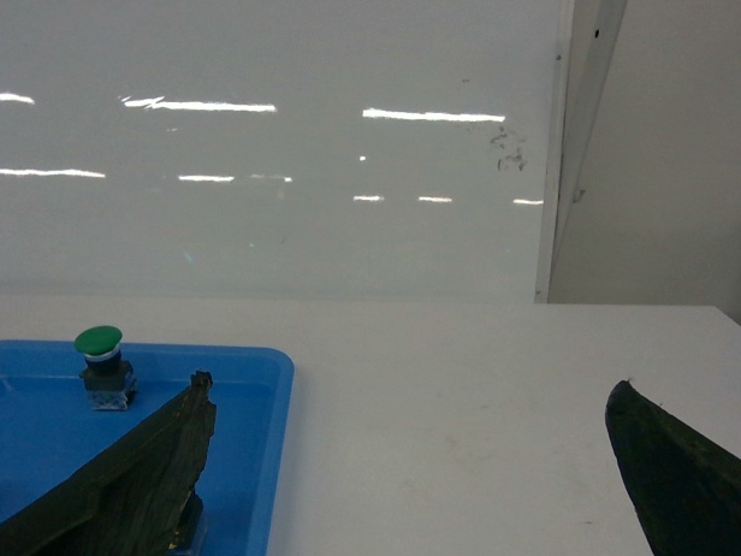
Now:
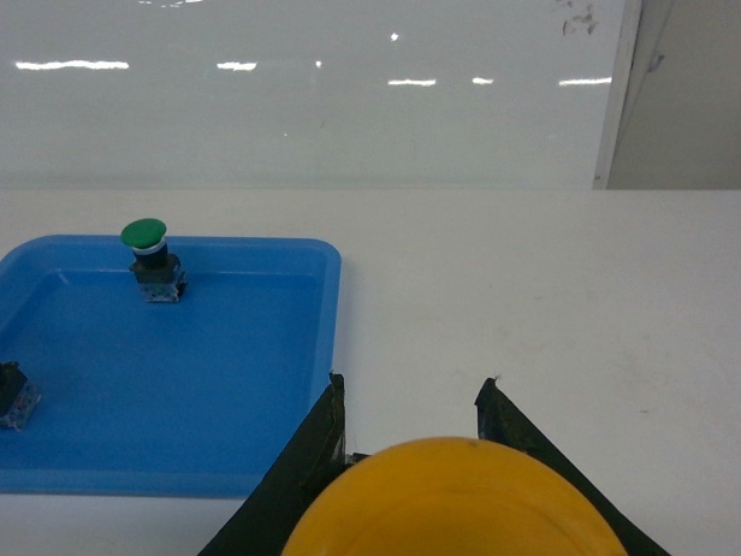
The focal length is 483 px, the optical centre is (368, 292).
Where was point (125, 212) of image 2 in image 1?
[83, 318]
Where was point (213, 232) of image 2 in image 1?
[170, 339]
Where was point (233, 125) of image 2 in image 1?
[199, 238]
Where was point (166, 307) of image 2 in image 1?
[113, 415]
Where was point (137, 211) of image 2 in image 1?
[96, 317]
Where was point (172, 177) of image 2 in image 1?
[134, 284]
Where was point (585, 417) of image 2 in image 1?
[531, 529]
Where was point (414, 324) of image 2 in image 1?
[364, 433]
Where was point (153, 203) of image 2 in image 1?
[112, 310]
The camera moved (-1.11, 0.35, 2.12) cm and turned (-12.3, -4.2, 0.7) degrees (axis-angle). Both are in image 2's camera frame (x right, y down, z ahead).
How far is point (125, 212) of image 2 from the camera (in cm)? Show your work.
Same point in image 1: (83, 318)
Lens distortion: small
Without the rotation = (83, 318) rotated by (12.3, 4.2, -0.7) degrees = (126, 218)
Disparity in y = 218 - 212 = 6 px, too small to triangulate
Depth by eye ≈ 57.5 cm
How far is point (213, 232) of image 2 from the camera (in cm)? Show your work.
Same point in image 1: (170, 339)
Lens distortion: small
Without the rotation = (170, 339) rotated by (12.3, 4.2, -0.7) degrees = (210, 237)
Disparity in y = 237 - 232 = 5 px, too small to triangulate
Depth by eye ≈ 54.2 cm
